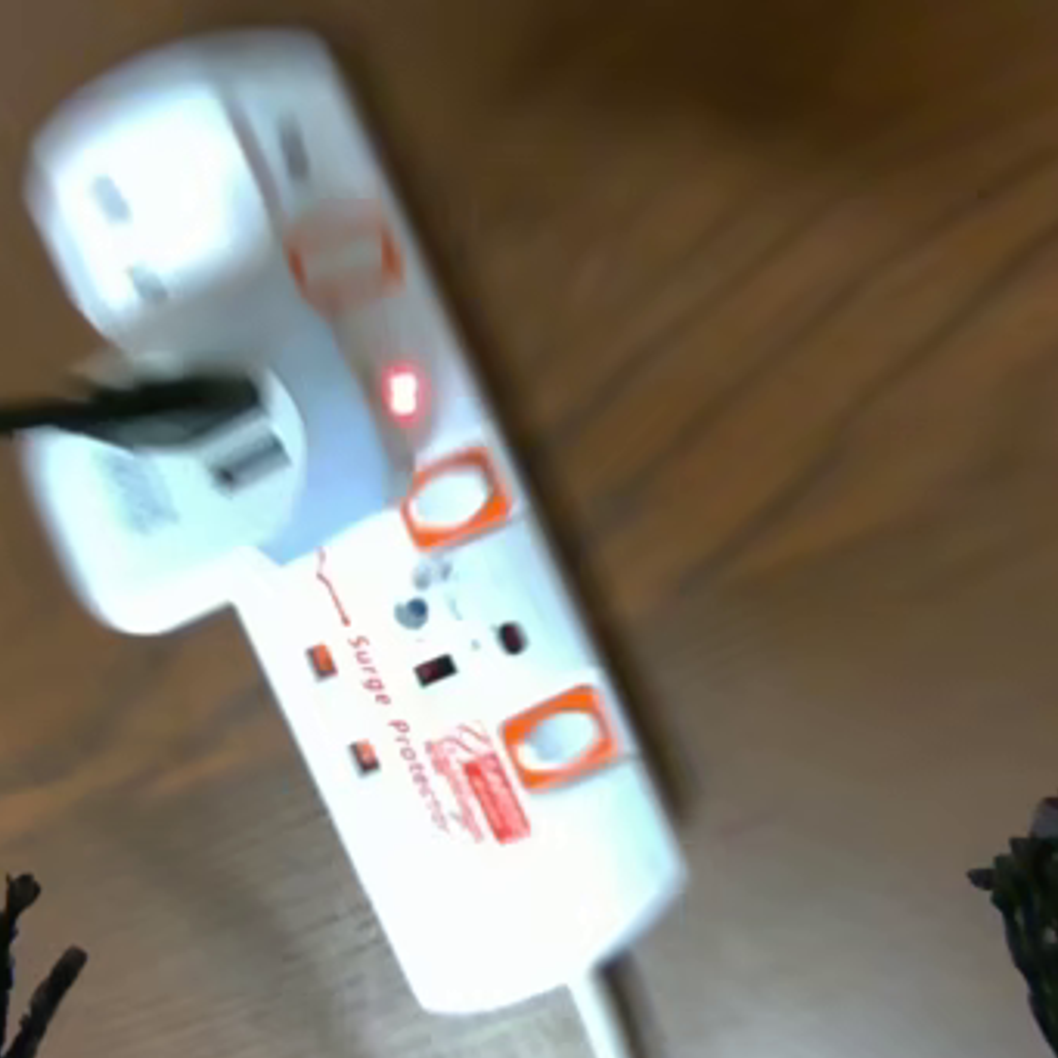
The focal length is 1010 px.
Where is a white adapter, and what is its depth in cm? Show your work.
Position in the image: (215, 203)
Edge pixels: (97, 85), (511, 1004)
Size in pixels = √((511 - 97)² + (1004 - 85)²) = 1008 px
True size ≈ 22.0 cm
Distance from the camera = focal length · true size / size in pixels = 1010 · 22.0 / 1008 = 22.0 cm
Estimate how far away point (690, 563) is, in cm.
23.3
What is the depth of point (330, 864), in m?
0.252
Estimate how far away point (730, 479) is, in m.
0.229
